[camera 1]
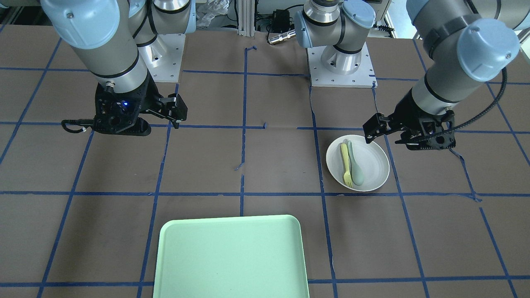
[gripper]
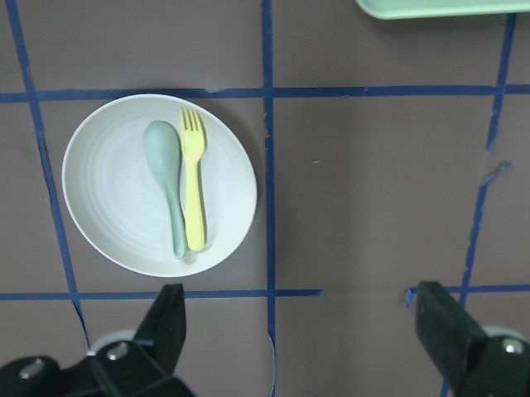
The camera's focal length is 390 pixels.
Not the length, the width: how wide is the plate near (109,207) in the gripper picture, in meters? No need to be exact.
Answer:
0.20m
